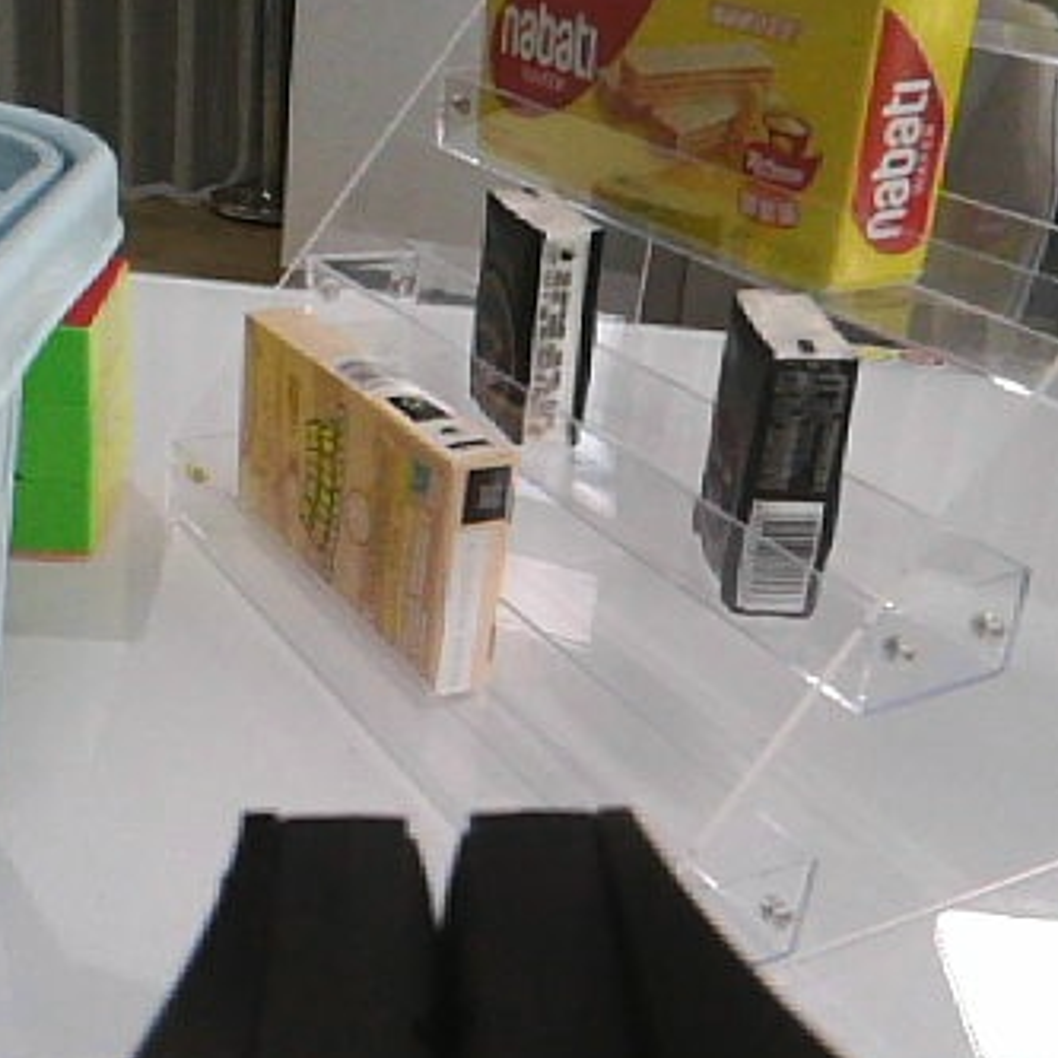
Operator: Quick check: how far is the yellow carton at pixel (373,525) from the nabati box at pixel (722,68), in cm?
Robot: about 17.9 cm
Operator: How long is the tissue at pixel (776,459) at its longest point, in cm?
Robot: about 8.4 cm
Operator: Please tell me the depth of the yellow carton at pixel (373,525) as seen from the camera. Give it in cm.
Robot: about 51.5 cm
